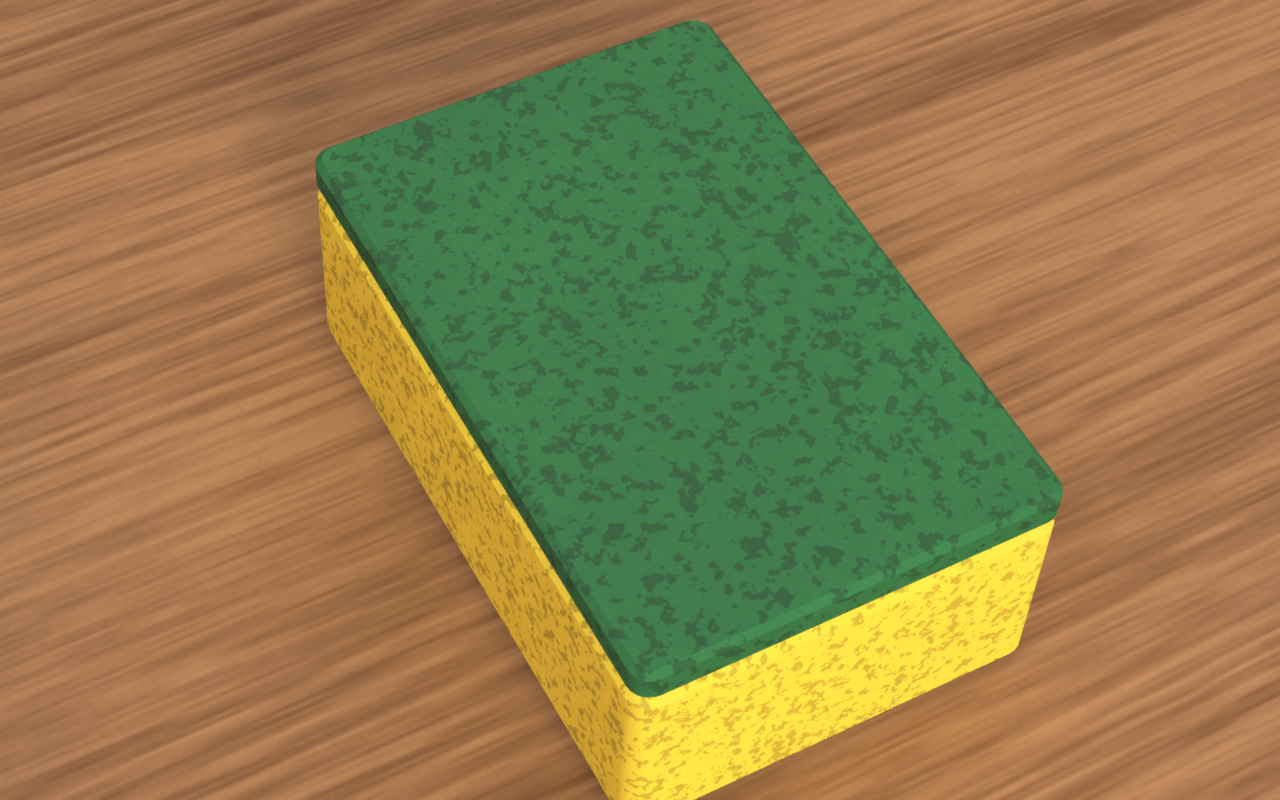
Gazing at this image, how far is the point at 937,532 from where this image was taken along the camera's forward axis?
34.9 cm

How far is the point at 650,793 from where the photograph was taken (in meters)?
0.36

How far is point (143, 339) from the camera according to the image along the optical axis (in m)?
0.41

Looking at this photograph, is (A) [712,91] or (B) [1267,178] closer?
(A) [712,91]

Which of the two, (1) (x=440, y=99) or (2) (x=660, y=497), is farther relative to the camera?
(1) (x=440, y=99)

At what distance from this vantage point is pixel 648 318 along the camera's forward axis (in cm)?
36.9

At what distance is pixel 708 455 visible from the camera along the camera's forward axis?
13.97 inches

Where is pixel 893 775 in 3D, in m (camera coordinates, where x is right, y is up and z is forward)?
(0.036, -0.053, 0.372)

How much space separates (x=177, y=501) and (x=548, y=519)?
2.94 inches

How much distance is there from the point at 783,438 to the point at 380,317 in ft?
0.21

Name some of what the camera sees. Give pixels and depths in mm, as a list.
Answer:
- sponge [679,411]: 359 mm

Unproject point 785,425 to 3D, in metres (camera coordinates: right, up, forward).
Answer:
(0.020, -0.003, 0.359)

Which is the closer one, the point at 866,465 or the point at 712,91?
the point at 866,465

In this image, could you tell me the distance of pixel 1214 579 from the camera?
1.296 feet

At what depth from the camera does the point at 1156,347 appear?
0.42m

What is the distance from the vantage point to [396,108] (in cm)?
44.6

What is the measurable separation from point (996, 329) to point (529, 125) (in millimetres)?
85
